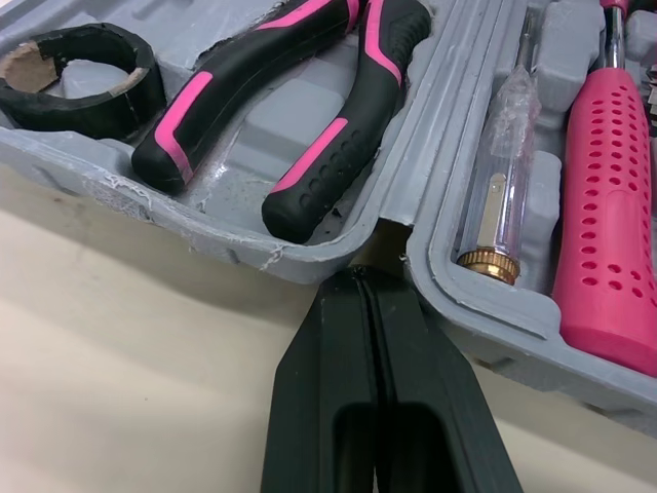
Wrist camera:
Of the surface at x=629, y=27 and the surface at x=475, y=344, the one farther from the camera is the surface at x=629, y=27.
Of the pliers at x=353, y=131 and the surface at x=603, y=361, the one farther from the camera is the pliers at x=353, y=131.
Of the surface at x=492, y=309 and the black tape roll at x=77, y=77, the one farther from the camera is the black tape roll at x=77, y=77.
